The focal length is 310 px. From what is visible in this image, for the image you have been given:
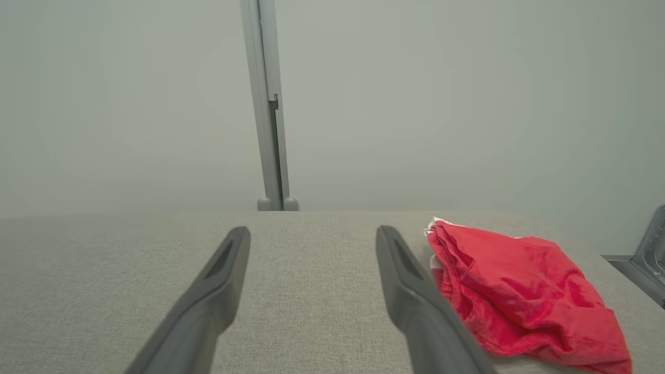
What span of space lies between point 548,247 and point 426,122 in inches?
18.28

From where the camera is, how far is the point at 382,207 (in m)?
0.847

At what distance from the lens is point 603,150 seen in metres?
0.766

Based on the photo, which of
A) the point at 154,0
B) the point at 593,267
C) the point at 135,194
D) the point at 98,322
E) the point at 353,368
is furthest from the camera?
the point at 135,194

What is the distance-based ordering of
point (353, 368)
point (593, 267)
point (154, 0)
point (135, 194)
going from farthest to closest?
point (135, 194), point (154, 0), point (593, 267), point (353, 368)

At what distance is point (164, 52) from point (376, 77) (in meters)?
0.477

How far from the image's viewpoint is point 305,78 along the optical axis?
2.342 ft

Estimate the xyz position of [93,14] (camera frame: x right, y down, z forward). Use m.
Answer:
(-0.525, -0.382, 0.656)

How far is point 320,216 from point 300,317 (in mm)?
216

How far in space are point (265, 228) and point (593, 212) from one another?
861 millimetres

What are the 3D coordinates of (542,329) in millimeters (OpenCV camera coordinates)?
(169, 115, 255)

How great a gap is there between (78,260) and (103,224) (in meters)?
0.116

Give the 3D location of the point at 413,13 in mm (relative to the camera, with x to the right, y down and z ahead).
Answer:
(159, -347, 660)

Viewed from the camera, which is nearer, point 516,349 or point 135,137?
point 516,349

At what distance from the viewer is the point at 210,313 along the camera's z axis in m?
0.071

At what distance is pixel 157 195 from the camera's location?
842 millimetres

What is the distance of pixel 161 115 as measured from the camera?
75.0 cm

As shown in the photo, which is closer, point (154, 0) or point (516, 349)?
point (516, 349)

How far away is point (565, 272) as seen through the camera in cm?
31.6

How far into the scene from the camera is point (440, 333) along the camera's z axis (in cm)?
6.8

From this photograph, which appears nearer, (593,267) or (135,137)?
(593,267)

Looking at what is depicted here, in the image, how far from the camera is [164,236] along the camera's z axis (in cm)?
42.6
